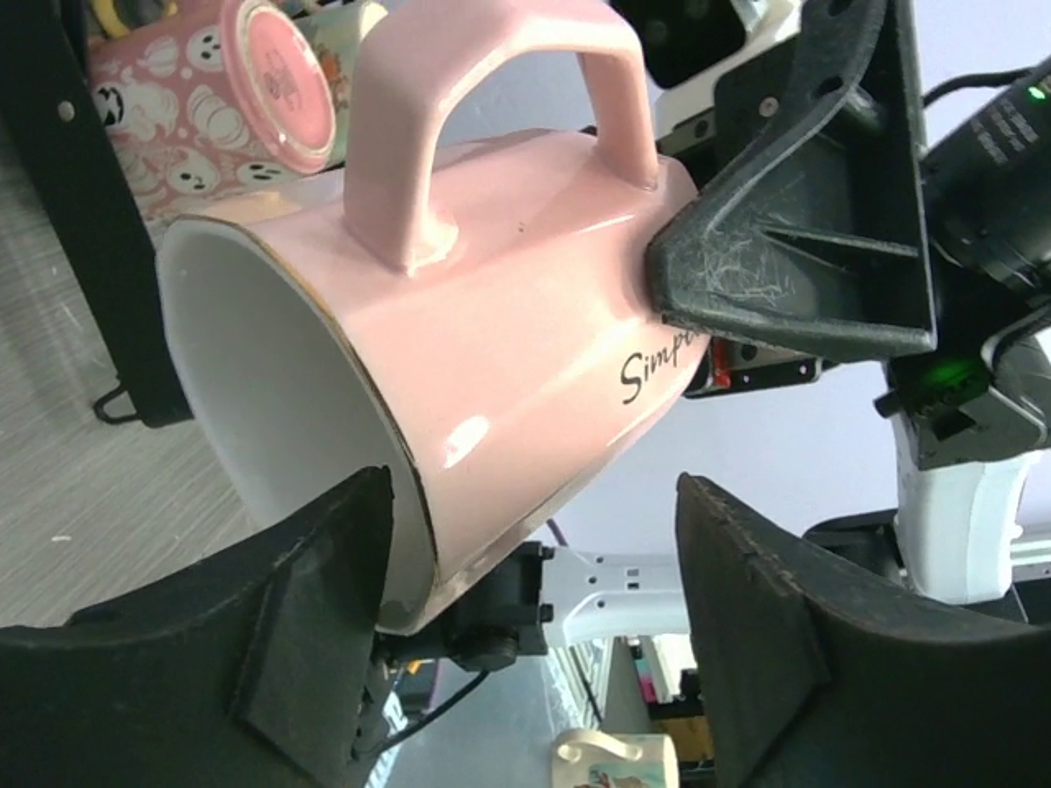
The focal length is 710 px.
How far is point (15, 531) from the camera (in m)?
0.317
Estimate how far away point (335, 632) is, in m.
0.109
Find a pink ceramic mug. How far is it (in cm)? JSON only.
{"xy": [414, 329], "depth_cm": 9.9}
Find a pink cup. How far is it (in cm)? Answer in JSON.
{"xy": [212, 94], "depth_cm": 31.2}
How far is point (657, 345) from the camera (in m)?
0.137
